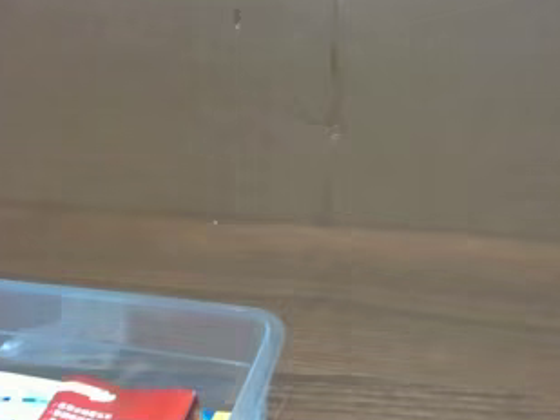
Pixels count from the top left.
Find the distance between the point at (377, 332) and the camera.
approx. 45.1 centimeters

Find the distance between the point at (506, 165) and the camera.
approx. 58.4 centimeters

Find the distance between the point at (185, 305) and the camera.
approx. 30.4 centimeters

